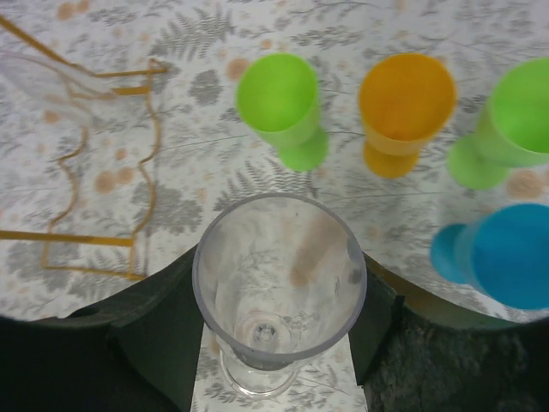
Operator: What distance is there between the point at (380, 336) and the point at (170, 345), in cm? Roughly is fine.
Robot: 6 cm.
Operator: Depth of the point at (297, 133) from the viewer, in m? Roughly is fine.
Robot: 0.33 m.
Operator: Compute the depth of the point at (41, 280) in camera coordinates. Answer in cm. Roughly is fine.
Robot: 56 cm.
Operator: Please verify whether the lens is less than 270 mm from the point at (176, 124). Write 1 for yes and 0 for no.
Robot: 0
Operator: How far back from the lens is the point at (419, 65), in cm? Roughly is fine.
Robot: 30 cm.
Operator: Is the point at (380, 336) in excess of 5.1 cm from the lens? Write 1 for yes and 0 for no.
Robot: 1
